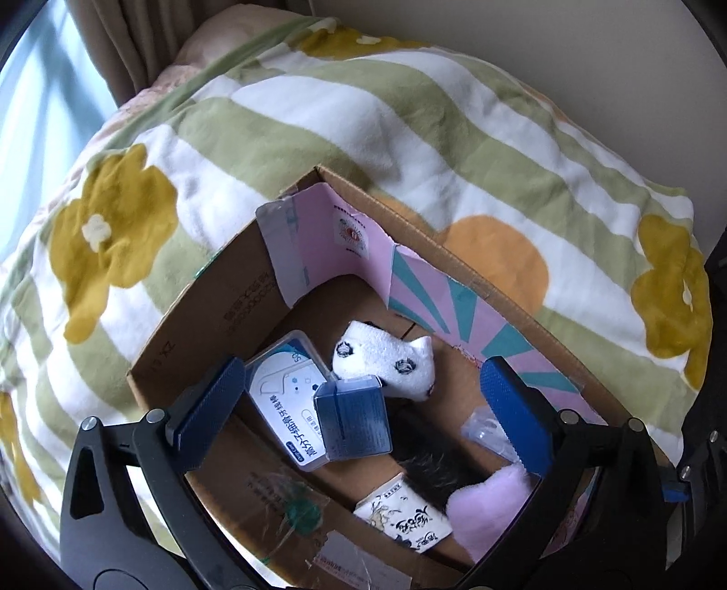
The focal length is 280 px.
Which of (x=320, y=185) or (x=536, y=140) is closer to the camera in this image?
(x=320, y=185)

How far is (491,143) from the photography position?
0.853 ft

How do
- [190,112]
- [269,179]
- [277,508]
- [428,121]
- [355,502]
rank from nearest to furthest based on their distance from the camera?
[277,508], [355,502], [269,179], [428,121], [190,112]

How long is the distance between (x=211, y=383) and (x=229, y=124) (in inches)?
10.66

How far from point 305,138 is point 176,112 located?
0.952ft

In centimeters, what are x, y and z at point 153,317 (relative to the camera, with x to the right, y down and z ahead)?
(-17.7, 3.3, 18.6)

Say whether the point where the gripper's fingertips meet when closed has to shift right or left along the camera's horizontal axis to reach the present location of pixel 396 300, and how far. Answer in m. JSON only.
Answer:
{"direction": "right", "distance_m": 0.022}

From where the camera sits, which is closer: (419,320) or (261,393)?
(261,393)

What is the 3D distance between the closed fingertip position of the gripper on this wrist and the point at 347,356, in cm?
4.4

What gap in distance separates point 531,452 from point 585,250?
244 millimetres

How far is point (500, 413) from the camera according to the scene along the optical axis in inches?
3.44

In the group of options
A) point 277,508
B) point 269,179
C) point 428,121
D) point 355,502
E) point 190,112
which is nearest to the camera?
point 277,508

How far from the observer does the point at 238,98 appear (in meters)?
0.251

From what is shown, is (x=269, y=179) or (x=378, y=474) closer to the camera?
(x=378, y=474)

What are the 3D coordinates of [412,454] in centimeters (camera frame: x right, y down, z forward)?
(3.3, 11.8, 15.9)

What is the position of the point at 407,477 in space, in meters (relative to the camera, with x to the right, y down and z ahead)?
(0.030, 0.137, 0.156)

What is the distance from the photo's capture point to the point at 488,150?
0.850ft

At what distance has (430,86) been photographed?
0.243 metres

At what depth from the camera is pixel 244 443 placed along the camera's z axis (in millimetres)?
155

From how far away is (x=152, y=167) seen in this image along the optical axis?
0.233 metres

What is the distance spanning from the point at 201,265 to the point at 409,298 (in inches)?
6.28

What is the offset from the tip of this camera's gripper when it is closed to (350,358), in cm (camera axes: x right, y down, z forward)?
(-0.8, 1.5, 3.9)

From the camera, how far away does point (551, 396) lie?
0.117 meters

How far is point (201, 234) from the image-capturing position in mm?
203

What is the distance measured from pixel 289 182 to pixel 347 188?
89 millimetres

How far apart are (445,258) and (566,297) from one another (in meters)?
0.173

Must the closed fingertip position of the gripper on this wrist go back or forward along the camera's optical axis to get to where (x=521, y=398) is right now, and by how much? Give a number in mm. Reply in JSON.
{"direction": "back", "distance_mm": 54}
